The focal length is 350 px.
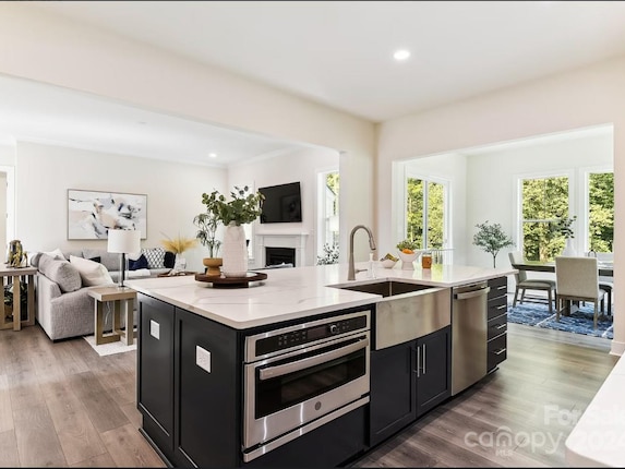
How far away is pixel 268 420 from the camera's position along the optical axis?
1.36m

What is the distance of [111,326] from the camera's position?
4.05 meters

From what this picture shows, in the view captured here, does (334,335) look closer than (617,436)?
No

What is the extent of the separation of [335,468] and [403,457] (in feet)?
1.27

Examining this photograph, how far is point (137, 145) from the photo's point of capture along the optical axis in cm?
628

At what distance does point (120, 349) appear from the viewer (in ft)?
11.3

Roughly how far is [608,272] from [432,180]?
3.00 meters

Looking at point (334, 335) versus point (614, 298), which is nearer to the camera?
point (334, 335)

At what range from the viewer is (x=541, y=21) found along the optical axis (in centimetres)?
64

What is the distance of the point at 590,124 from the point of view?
3.05 meters

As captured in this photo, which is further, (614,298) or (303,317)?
(614,298)

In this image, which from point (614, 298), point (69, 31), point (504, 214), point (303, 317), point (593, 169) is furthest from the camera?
point (504, 214)

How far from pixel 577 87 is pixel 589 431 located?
2.56 metres

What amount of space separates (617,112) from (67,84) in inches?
160

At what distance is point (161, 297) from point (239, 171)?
6.64m

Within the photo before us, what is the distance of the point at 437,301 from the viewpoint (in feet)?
7.25

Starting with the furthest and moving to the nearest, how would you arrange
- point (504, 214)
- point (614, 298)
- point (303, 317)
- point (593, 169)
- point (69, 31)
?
1. point (504, 214)
2. point (593, 169)
3. point (614, 298)
4. point (303, 317)
5. point (69, 31)

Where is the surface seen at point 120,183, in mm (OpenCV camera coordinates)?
(-3743, -988, 6814)

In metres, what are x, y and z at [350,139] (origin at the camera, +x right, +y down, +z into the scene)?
(0.51, -1.28, 4.74)

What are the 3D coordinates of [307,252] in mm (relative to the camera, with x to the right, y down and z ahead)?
(-102, 326, 6378)

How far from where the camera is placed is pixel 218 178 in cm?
832

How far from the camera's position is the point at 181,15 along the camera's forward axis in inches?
24.2

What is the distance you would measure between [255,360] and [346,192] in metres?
3.76
